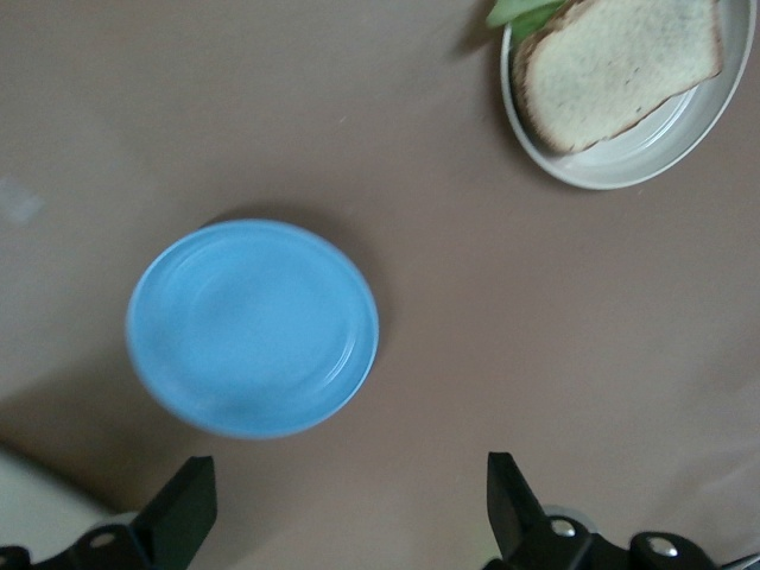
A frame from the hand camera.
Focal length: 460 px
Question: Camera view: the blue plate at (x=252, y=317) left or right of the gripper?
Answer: Pretty sure it's left.

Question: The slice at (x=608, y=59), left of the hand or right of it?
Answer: Hmm, right.

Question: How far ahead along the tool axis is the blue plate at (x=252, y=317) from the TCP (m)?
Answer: 0.227 m from the fingertips.

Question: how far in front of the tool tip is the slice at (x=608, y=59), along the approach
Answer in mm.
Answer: Roughly 199 mm ahead of the tips.

